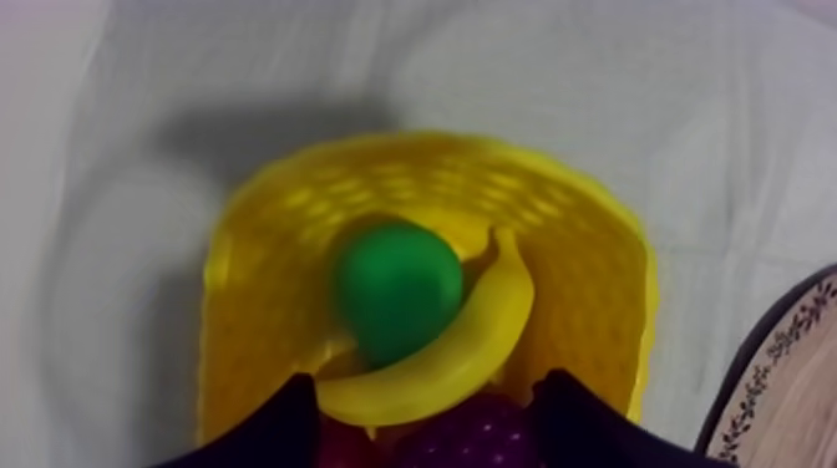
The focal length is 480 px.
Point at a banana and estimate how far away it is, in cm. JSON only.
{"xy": [394, 395], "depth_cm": 23.4}
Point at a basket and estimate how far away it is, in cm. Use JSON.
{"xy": [468, 176], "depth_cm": 22.0}
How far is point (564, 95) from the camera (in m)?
0.299
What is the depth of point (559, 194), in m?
0.205
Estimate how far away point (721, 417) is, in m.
0.271
